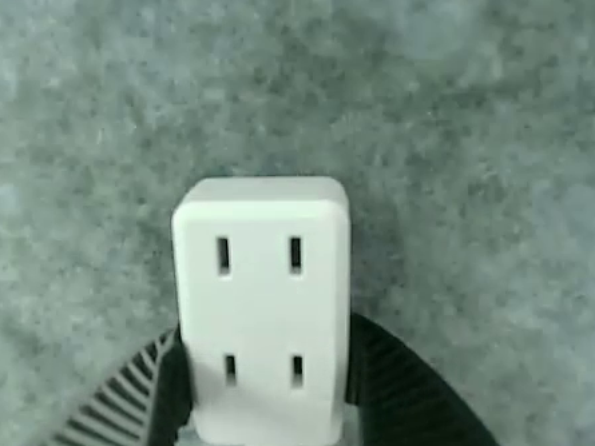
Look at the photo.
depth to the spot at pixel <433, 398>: 9.8 centimetres
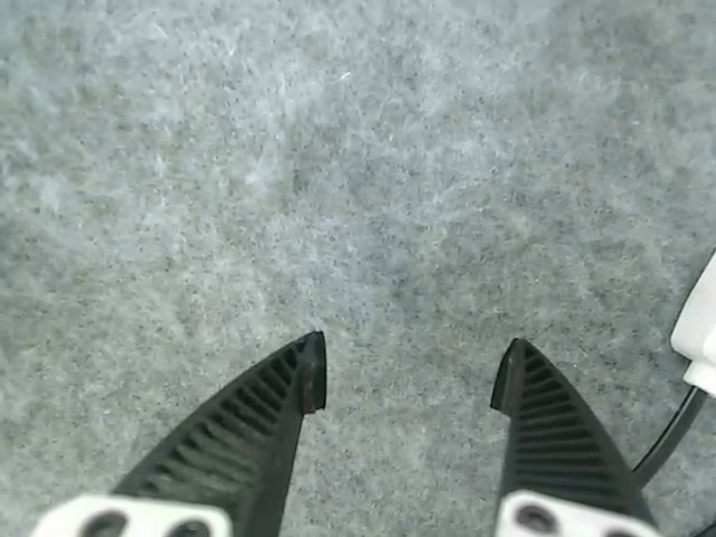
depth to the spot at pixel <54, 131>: 15.9 centimetres
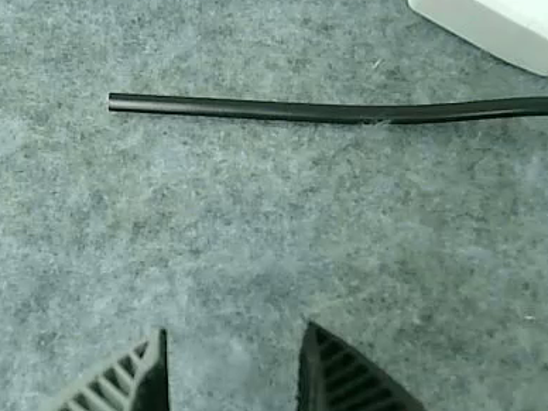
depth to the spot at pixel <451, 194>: 15.1 centimetres
